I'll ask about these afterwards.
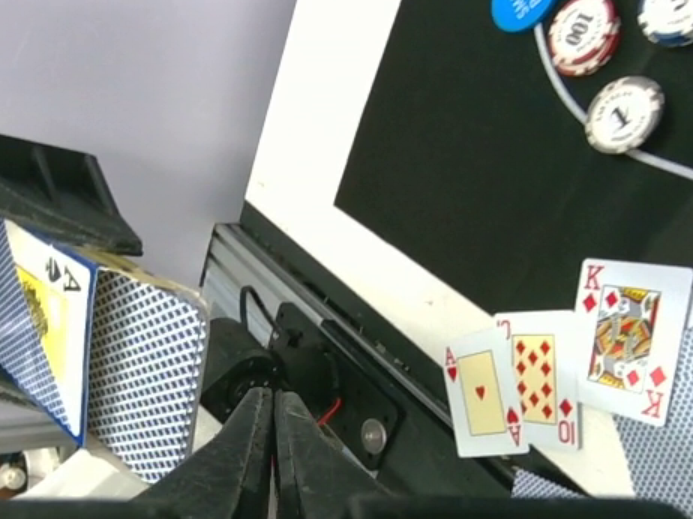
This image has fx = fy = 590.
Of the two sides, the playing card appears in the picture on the right.
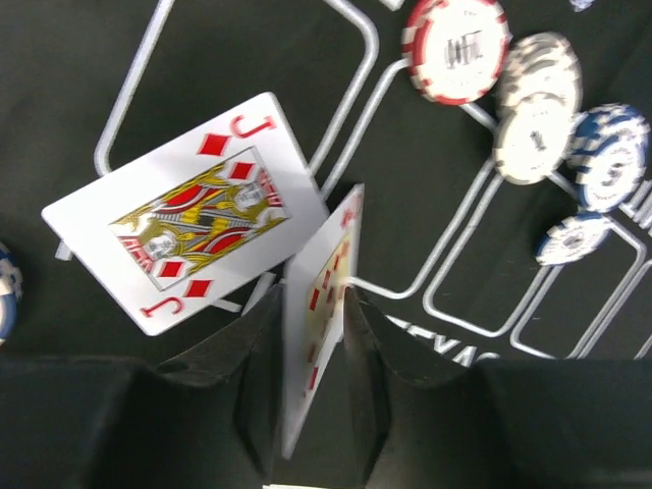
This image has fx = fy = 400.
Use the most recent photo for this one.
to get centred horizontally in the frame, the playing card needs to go right.
